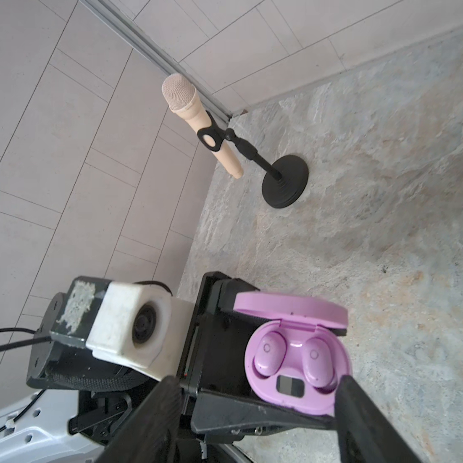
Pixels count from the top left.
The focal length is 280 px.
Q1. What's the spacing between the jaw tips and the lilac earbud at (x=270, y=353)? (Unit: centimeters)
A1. 5.2 centimetres

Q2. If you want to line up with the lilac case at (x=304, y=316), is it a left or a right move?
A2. Right

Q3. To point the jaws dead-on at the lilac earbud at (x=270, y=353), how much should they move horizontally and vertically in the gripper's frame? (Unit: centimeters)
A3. 0.8 centimetres to the right / 3.2 centimetres down

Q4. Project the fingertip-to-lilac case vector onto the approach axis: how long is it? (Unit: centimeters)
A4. 3.8 centimetres

